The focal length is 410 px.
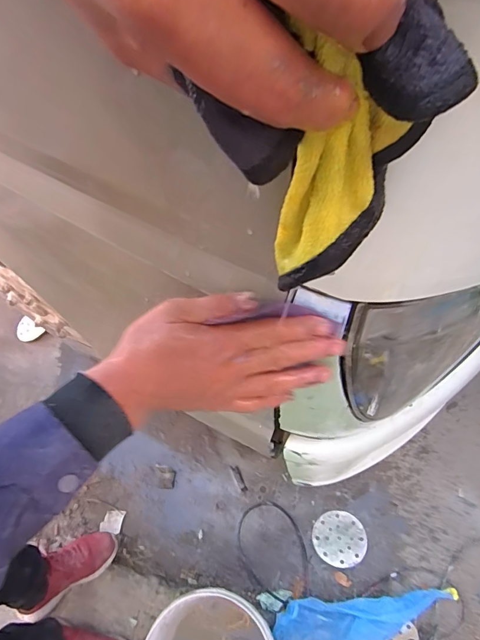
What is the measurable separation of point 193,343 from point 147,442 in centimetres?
100.1

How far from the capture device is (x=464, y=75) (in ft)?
0.532

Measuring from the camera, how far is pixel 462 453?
1.113 m

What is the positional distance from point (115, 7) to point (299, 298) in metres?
0.238

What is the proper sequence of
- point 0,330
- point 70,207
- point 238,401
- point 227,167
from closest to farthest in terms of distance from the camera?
point 227,167
point 238,401
point 70,207
point 0,330

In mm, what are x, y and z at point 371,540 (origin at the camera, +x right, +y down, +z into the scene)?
(349, 590, 1020)

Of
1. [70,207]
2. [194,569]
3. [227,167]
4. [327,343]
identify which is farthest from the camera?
[194,569]

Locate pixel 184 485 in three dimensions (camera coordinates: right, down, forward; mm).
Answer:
(-165, 499, 1161)

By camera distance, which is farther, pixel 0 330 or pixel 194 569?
pixel 0 330

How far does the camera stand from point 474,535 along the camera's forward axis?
994 mm

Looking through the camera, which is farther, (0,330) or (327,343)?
(0,330)

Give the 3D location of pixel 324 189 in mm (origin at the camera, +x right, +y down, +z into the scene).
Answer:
(40, -60, 200)

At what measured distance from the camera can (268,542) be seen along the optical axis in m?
1.054

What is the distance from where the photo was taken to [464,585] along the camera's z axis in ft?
3.072

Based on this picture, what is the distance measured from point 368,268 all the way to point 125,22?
0.692 ft

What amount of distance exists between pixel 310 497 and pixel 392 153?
1.079m

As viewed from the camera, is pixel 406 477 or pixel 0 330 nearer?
pixel 406 477

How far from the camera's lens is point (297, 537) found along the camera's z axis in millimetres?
1049

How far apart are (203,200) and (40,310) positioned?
3.303ft

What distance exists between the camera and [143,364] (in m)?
0.334

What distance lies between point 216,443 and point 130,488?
0.934 ft

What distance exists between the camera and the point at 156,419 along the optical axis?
126.8 centimetres

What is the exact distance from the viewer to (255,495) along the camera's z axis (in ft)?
3.664
